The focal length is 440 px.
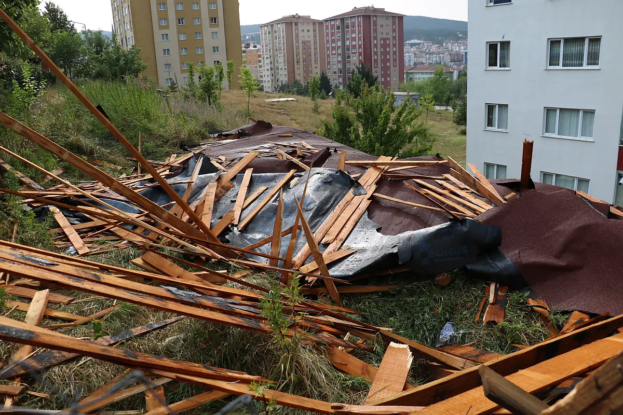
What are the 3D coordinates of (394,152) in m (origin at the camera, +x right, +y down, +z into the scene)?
(3.17, -2.08, 16.89)

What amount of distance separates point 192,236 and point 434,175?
378cm

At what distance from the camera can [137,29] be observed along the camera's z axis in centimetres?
5009

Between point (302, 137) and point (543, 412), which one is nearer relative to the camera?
point (543, 412)

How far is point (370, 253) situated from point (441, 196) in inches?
59.2

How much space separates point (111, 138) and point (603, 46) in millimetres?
14993

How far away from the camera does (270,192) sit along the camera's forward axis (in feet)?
19.7

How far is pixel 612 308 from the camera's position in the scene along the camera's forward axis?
3.60 meters

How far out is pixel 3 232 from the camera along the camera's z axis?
4.74 m

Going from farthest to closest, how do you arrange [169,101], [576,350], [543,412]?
[169,101], [576,350], [543,412]

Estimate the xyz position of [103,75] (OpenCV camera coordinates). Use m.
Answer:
(-14.93, -9.49, 31.88)

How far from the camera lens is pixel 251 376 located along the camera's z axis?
262cm

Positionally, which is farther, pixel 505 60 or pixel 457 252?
pixel 505 60

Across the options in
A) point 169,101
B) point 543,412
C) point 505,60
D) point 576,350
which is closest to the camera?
point 543,412

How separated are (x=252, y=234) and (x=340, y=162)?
1.90m

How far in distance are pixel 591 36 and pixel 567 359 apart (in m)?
15.7

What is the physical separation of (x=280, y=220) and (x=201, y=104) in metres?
11.3

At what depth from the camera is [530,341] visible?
3645mm

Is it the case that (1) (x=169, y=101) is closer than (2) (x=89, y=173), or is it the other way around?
(2) (x=89, y=173)

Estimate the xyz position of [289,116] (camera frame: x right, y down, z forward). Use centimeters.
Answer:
(-168, -695, 3384)

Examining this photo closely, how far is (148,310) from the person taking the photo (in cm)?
366

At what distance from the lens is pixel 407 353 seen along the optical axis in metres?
3.12

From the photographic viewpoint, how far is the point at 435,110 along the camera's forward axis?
2420 inches
